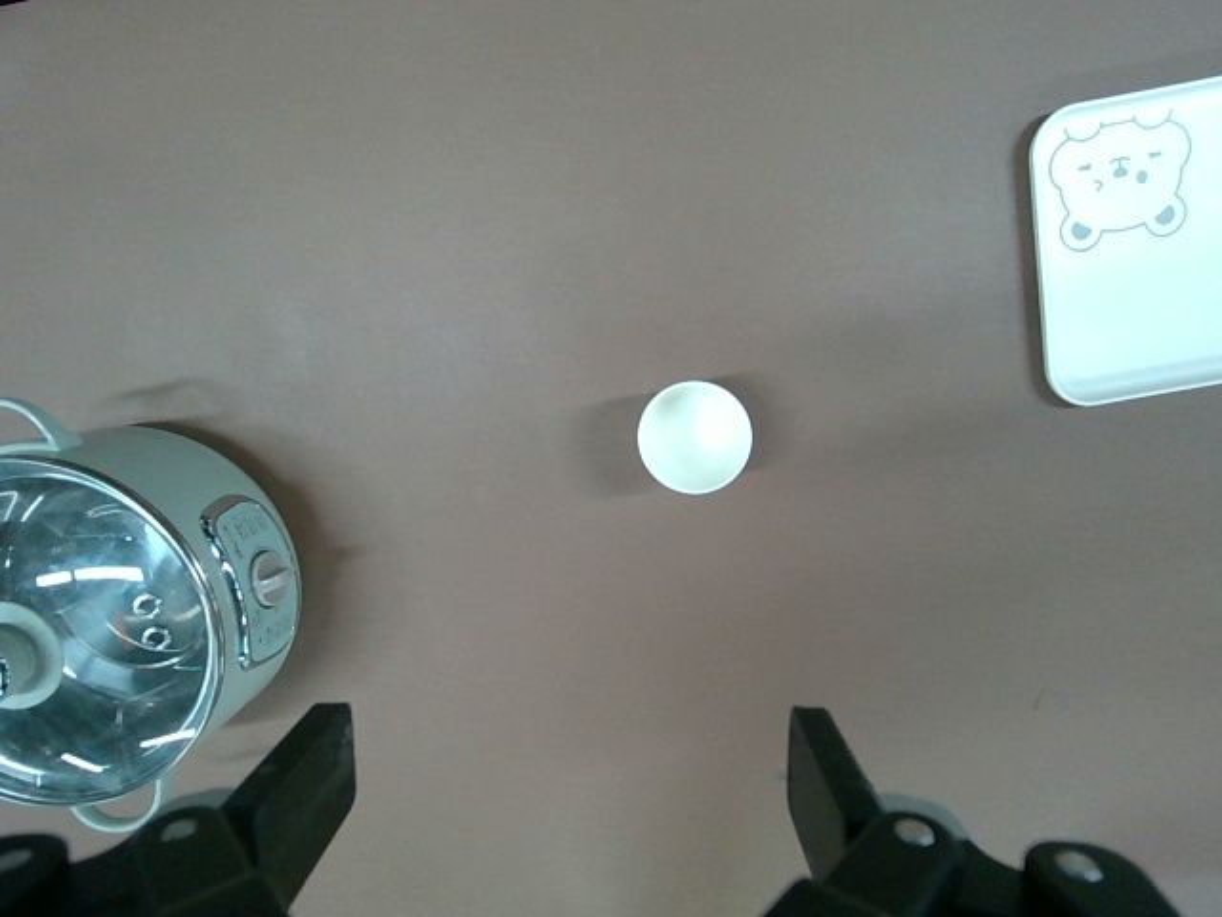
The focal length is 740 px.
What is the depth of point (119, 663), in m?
0.54
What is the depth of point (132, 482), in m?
0.48
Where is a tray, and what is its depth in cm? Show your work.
Pixel: (1127, 186)
Opposite edges: (1126, 96), (1126, 398)
Apparent size = 398 − 96 = 302 px
True size ≈ 22.2 cm
Depth = focal length × true size / apparent size = 740 × 22.2 / 302 = 54.4 cm
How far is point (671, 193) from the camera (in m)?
0.56
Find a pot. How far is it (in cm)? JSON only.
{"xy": [149, 581], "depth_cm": 52.8}
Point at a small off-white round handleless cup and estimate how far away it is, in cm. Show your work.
Pixel: (694, 434)
Opposite edges: (638, 437), (751, 437)
Apparent size = 751 − 638 = 113 px
True size ≈ 7.6 cm
Depth = focal length × true size / apparent size = 740 × 7.6 / 113 = 49.8 cm
